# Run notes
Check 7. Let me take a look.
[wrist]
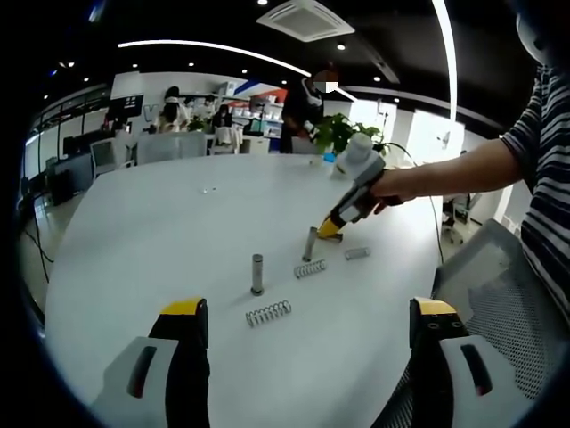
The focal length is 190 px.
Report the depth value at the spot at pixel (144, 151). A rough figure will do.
78 centimeters

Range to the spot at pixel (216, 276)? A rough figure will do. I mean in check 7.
23 centimeters

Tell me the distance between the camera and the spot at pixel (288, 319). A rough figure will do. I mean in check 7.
19 centimeters

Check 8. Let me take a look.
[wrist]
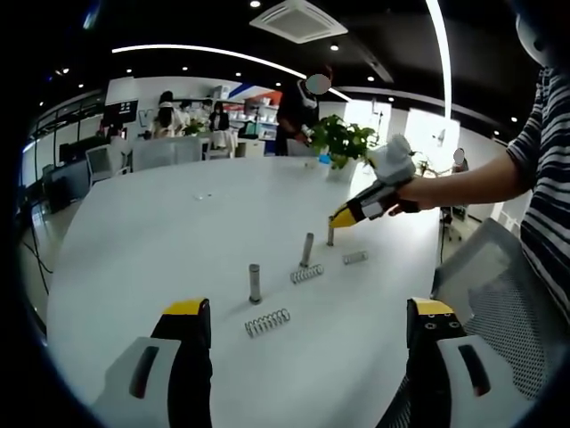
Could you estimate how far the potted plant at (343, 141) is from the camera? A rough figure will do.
79 centimeters

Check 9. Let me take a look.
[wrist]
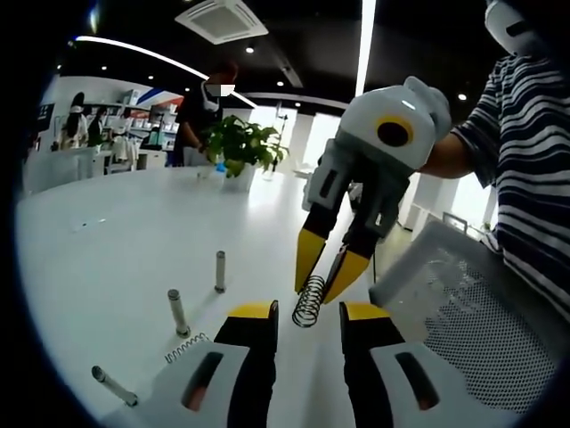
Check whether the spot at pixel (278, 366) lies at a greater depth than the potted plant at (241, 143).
Nope

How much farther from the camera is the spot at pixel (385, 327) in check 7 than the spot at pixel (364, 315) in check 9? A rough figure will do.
11 centimeters

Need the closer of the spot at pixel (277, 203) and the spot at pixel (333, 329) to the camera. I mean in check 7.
The spot at pixel (333, 329)

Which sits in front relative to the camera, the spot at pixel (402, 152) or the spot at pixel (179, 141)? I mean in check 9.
The spot at pixel (402, 152)

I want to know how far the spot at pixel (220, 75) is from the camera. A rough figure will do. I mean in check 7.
325 centimeters

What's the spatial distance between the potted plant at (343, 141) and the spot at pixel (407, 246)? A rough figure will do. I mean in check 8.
58 centimeters

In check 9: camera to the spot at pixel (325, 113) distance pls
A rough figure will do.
344 centimeters

